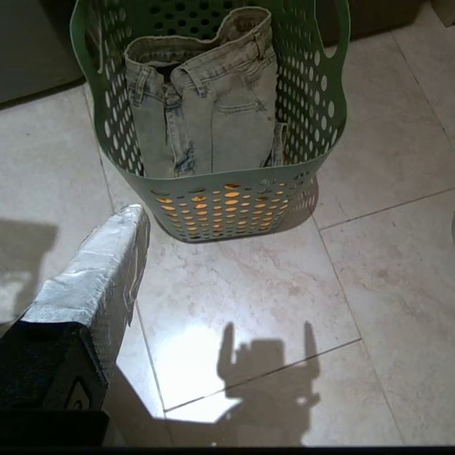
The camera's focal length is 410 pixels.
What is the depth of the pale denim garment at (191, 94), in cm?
66.6
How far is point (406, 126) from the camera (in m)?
0.859
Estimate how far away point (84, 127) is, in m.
0.786
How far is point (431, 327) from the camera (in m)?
0.726
